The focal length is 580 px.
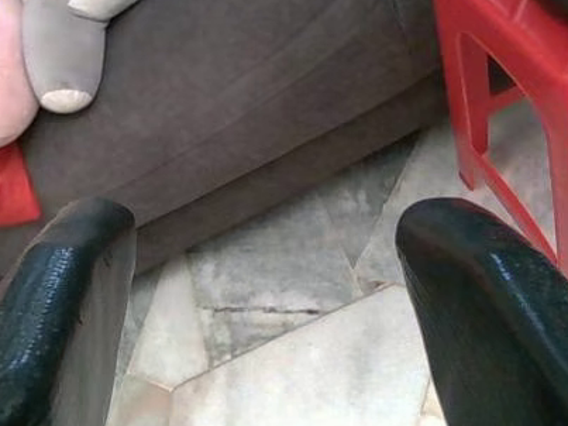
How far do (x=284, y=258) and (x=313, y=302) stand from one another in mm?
93

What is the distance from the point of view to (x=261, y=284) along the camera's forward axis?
0.923 m

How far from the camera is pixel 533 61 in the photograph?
444 mm

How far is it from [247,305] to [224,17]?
1.506ft

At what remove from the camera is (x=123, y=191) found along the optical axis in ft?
2.384

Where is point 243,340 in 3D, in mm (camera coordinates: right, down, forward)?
(-64, 196, 894)

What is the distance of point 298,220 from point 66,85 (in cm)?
43.7

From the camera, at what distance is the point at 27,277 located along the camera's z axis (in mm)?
66

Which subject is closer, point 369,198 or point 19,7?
point 19,7

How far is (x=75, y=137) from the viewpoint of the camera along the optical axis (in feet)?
2.250

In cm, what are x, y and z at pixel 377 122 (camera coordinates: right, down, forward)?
(12.2, -12.1, 77.2)

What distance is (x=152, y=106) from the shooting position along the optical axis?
667 millimetres

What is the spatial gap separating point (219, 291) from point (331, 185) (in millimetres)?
254

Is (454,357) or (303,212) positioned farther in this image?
(303,212)

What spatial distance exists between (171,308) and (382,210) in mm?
391

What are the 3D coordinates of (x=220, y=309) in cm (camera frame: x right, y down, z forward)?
(-10.4, 15.6, 93.5)

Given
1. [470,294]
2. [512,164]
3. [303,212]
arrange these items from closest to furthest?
[470,294] → [512,164] → [303,212]

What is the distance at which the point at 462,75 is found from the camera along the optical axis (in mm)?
627

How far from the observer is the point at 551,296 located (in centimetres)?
6.9

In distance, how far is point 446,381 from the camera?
3.67 inches

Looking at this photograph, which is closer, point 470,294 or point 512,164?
point 470,294

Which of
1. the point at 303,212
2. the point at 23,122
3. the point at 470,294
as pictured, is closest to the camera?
the point at 470,294

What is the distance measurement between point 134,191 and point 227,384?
33.6cm
